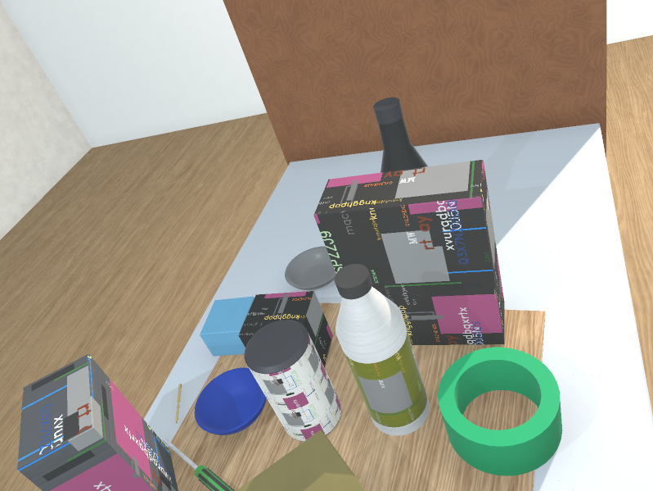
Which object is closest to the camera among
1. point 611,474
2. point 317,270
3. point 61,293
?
point 611,474

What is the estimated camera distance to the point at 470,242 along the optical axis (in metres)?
0.520

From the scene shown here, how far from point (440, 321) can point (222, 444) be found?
0.903ft

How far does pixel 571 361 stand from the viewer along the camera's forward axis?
1.844ft

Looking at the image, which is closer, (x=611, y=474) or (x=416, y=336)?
(x=611, y=474)

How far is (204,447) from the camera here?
2.014 feet

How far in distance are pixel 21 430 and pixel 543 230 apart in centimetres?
62.4

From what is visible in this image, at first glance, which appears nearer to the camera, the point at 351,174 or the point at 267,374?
the point at 267,374

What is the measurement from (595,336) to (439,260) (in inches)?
7.50

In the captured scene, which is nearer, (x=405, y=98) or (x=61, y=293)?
(x=405, y=98)

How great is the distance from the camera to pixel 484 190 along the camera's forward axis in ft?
1.710

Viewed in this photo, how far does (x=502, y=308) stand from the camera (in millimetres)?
615

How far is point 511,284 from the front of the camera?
66.8cm

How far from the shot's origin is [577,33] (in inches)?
31.70

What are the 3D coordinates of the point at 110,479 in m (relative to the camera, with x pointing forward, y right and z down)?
(0.481, -0.187, 0.203)

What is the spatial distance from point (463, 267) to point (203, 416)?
0.333 metres

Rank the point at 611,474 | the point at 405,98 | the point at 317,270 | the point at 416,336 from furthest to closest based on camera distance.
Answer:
the point at 405,98 > the point at 317,270 > the point at 416,336 > the point at 611,474

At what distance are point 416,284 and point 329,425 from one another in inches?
6.77

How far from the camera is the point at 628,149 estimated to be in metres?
2.108

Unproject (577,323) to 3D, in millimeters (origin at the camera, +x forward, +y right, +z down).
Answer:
(596, 270, 84)

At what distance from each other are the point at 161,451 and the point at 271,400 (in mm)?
148

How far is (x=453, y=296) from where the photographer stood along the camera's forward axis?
0.571 meters

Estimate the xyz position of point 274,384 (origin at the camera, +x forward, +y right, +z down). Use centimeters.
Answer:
(51.8, -4.9, 12.9)
